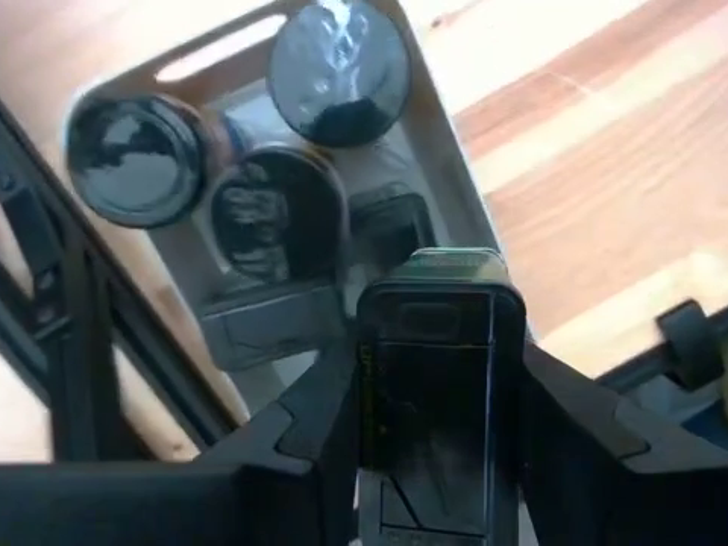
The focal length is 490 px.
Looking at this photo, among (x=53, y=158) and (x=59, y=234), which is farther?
(x=53, y=158)

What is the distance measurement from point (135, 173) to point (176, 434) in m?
0.195

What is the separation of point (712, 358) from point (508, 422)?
0.950ft

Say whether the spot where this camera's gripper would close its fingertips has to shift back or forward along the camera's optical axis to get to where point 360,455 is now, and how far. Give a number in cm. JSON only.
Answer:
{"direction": "back", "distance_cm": 1.8}

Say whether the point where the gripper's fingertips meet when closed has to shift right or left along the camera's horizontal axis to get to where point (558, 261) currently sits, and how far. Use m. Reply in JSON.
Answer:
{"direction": "right", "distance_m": 0.102}

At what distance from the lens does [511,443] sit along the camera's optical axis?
8.6cm

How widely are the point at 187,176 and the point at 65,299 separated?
111mm

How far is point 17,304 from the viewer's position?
0.261 m

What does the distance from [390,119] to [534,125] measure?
14.7cm

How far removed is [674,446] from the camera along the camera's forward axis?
5.8 cm

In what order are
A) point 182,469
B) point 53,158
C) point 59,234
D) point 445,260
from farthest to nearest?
point 53,158 > point 59,234 > point 445,260 > point 182,469

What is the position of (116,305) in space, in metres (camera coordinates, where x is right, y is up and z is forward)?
(-0.130, -0.017, 0.261)

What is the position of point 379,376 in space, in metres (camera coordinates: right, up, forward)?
(0.003, -0.019, 0.089)

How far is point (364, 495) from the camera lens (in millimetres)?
92

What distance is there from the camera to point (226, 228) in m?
0.164

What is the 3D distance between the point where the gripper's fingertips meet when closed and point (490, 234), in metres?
0.181

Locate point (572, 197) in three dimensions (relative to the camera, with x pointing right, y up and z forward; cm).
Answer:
(12.0, 4.3, 27.8)

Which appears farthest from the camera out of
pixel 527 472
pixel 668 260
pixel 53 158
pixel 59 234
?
pixel 668 260

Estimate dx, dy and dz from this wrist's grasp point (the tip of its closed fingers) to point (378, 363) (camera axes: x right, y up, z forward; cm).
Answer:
(-1.1, 0.4, -2.0)

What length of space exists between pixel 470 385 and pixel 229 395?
0.231 meters

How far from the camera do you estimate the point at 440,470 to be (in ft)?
0.289

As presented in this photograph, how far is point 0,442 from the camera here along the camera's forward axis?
29.8cm

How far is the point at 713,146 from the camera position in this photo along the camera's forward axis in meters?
0.275

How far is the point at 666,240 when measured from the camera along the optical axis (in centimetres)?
28.7

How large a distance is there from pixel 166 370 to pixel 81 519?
0.256m

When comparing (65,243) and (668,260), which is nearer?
(65,243)
